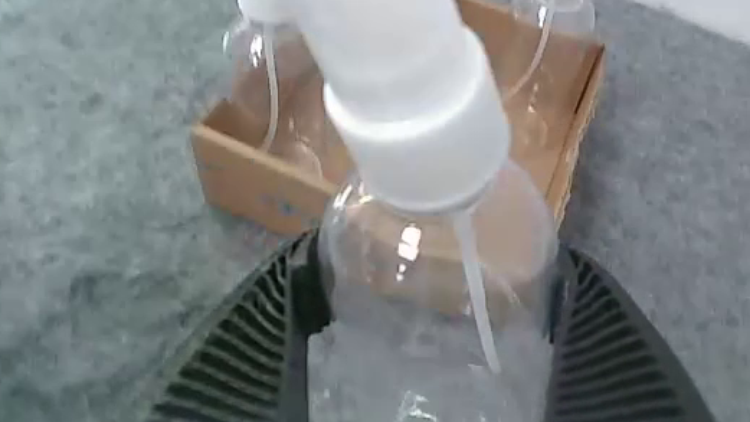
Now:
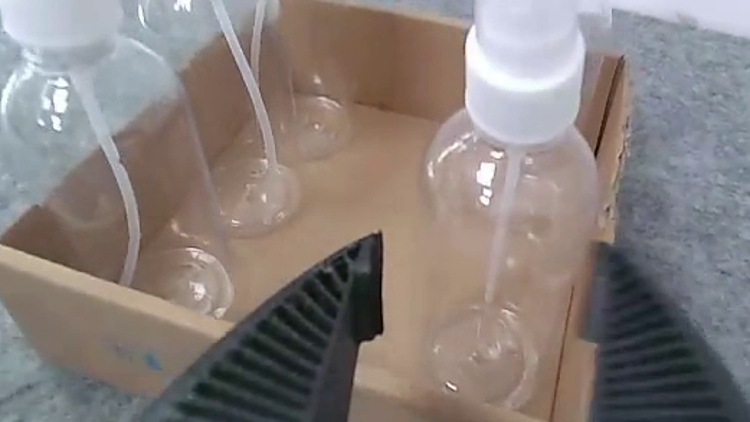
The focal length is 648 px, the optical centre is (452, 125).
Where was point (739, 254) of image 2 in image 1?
[662, 191]
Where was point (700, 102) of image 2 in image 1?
[662, 79]
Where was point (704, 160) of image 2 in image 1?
[654, 123]
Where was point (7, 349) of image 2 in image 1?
[180, 192]
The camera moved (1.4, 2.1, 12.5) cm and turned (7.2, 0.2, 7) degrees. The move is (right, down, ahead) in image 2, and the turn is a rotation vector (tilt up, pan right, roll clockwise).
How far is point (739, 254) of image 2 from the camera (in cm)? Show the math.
In image 1: (662, 191)
Lens distortion: small
With the camera's turn undone = (662, 191) rotated by (-7.2, -0.2, -7) degrees = (675, 248)
Shift in x = 675 - 739 = -64 px
Pixels from centre = 675 - 452 = 223 px
Depth = (focal length · move right - pixels from centre · move ahead) / shift = (648 · 1.4 - 223 · 12.5) / (-64) = (907.2 - 2787.5) / (-64) = -1880.3 / (-64) = 29.4 cm
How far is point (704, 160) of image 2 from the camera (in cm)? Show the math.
In image 1: (654, 123)
Lens distortion: small
With the camera's turn undone = (654, 123) rotated by (-7.2, -0.2, -7) degrees = (656, 180)
Shift in x = 656 - 704 = -48 px
Pixels from centre = 656 - 452 = 204 px
Depth = (focal length · move right - pixels from centre · move ahead) / shift = (648 · 1.4 - 204 · 12.5) / (-48) = (907.2 - 2550) / (-48) = -1642.8 / (-48) = 34.2 cm
